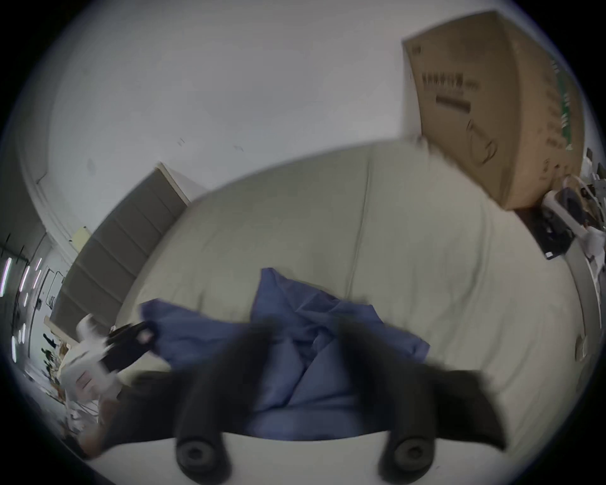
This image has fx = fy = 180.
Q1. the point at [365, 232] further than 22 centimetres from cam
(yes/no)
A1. Yes

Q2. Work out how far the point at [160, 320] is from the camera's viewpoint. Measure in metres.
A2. About 0.214 metres

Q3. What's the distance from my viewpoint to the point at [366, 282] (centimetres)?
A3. About 28.0 centimetres

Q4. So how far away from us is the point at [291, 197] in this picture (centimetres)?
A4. About 55.3 centimetres

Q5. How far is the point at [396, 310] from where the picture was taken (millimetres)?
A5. About 232 millimetres

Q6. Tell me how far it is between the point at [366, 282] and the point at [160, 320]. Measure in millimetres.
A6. About 351 millimetres

